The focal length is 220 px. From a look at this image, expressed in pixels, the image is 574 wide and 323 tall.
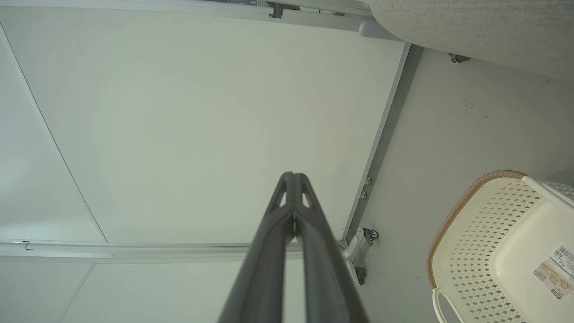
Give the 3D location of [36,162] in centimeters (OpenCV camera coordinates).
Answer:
(-93.1, 0.6, 78.4)

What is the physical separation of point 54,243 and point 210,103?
3.431ft

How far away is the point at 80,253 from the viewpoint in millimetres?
971

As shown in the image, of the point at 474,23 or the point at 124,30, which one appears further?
the point at 124,30

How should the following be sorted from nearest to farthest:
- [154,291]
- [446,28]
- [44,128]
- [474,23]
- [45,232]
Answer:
[474,23], [446,28], [44,128], [154,291], [45,232]

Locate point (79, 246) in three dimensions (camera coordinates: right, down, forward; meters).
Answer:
(-0.960, 0.402, 0.988)

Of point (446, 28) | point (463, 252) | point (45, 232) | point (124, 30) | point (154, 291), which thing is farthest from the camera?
point (45, 232)

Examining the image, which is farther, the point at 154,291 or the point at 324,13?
the point at 154,291

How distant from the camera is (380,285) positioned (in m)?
0.911

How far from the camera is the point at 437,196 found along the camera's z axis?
628mm

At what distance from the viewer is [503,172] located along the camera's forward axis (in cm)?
31.1

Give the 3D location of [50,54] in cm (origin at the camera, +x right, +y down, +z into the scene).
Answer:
(-69.5, -31.4, 61.4)

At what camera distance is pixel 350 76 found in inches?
28.15

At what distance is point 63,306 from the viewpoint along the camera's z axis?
0.781 m

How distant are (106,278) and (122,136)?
2.004ft

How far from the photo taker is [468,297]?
1.364 ft

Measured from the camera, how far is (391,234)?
848 millimetres

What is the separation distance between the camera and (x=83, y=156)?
31.10 inches

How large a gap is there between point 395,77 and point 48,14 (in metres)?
1.045

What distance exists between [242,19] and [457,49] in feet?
1.798

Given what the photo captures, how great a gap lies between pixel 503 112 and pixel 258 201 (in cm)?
82.8

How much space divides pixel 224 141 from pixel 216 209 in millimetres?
340

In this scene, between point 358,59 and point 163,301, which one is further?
point 163,301
